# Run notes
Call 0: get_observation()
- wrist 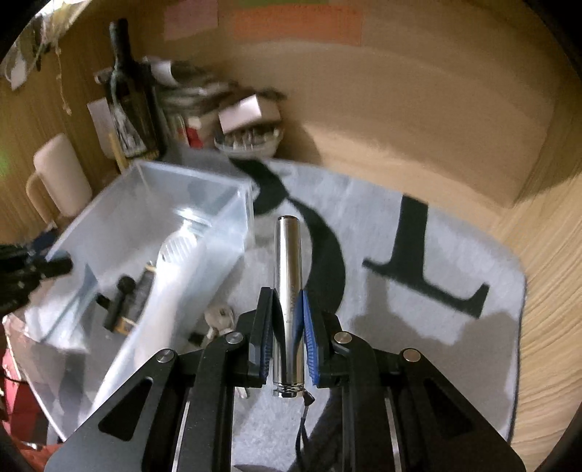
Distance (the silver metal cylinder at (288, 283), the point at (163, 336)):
0.117 m
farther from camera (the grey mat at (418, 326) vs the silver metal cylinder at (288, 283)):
the grey mat
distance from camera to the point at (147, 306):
0.161 m
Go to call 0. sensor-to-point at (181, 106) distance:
0.261 m
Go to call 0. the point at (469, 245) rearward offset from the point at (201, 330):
0.050 m
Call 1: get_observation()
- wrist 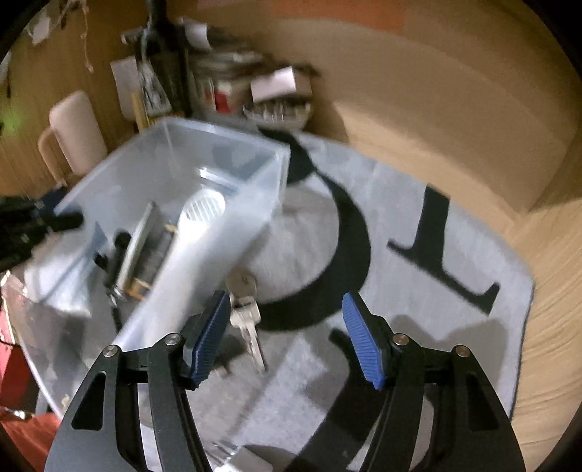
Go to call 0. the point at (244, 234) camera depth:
0.220 m
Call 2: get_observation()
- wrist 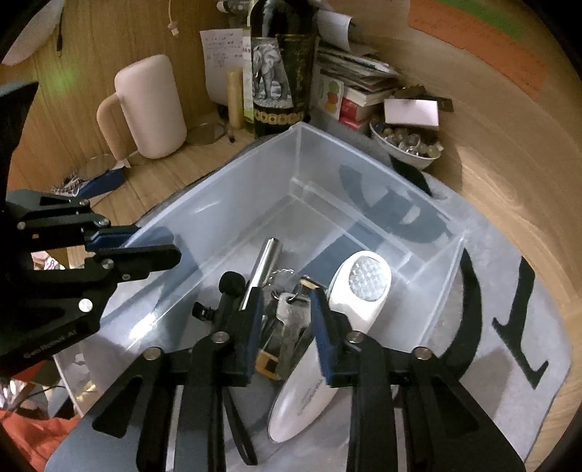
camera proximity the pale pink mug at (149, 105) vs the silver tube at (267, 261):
the silver tube
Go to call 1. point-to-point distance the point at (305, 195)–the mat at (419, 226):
0.142 m
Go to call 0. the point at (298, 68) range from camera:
0.268 m
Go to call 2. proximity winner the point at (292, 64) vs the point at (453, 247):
the point at (453, 247)
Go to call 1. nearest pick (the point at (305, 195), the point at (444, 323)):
the point at (444, 323)
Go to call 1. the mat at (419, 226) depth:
0.236 m
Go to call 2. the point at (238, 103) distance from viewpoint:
0.292 m
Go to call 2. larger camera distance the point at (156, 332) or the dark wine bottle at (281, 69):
the dark wine bottle at (281, 69)
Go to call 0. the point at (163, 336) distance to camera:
0.148 m
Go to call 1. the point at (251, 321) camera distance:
0.167 m
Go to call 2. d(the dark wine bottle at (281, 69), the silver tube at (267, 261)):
0.196 m
